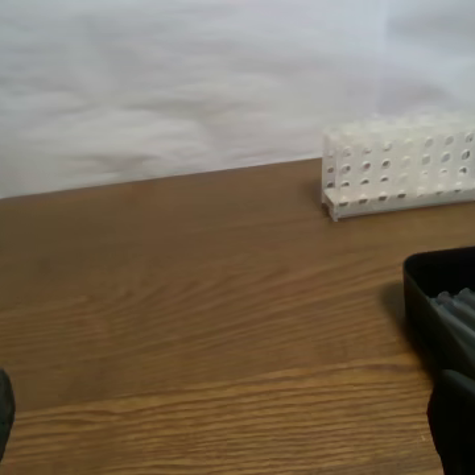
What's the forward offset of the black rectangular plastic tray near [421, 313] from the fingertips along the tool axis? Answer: 18.5cm
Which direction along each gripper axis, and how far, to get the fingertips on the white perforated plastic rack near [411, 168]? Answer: 19.5cm right; 6.0cm down; 37.6cm forward
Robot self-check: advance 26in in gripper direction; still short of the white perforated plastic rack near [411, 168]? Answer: no
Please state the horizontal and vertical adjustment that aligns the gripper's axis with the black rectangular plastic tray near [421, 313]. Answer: 14.1cm right; 11.0cm down
